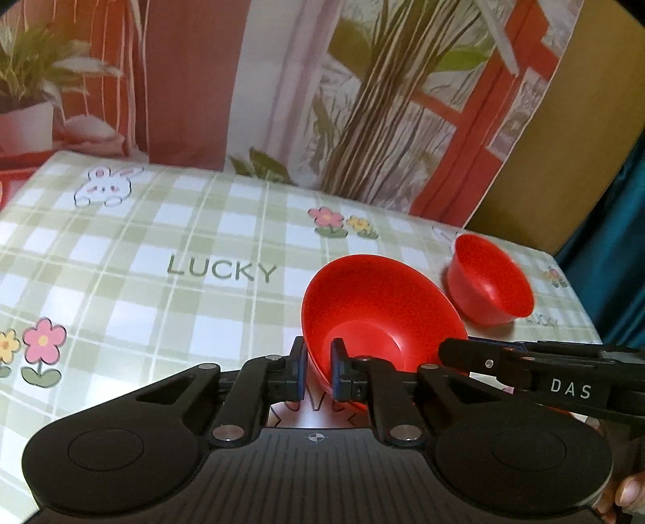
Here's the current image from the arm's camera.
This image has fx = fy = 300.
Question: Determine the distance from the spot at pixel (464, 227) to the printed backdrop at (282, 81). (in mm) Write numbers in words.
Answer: three hundred forty-three millimetres

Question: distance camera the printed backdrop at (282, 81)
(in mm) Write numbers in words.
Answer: two hundred sixty millimetres

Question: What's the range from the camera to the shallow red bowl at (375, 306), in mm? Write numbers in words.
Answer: two hundred two millimetres

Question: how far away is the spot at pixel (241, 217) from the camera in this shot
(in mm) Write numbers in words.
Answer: two hundred sixty-six millimetres

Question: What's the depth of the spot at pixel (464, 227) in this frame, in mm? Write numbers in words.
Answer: four hundred twenty millimetres

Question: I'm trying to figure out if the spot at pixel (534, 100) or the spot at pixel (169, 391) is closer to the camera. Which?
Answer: the spot at pixel (169, 391)

